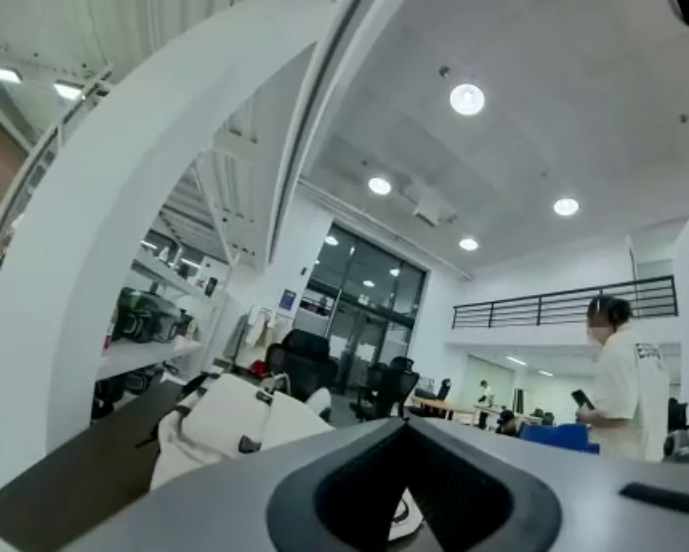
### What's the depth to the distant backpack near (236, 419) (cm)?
~36 cm.

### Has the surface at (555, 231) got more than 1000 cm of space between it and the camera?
No.

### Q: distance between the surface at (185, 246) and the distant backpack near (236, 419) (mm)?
~2594 mm.

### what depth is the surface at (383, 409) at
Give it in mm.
~2288 mm.

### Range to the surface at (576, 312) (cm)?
~358 cm.

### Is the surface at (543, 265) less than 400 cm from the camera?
No.

